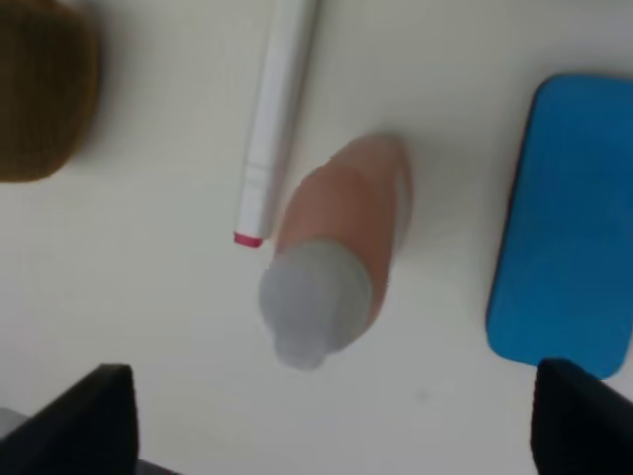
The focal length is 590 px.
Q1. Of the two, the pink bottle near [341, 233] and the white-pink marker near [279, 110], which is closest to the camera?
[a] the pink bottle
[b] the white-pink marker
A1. [a]

